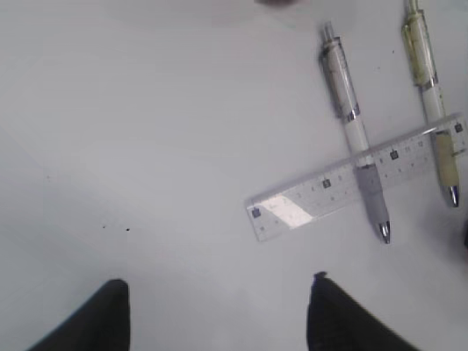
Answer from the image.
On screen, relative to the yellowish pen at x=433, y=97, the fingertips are lower.
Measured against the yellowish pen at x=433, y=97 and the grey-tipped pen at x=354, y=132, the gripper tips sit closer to the grey-tipped pen.
